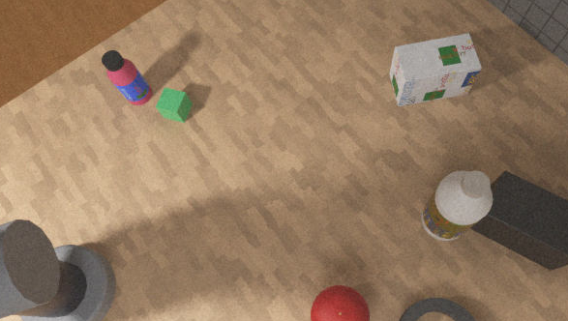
| depth at the bottle at 457,204 | 53 centimetres |
| camera-to-box at 433,70 distance | 66 centimetres |
| the point at 288,125 range from camera | 74 centimetres |
| the point at 439,172 camera distance | 68 centimetres |
| 3D distance between the point at 429,217 and the box at 433,70 | 22 centimetres |
| the block at 174,104-the point at 429,217 closer to camera | The point at 429,217 |
| the point at 70,207 compared to the point at 553,264, nearer | The point at 553,264 |
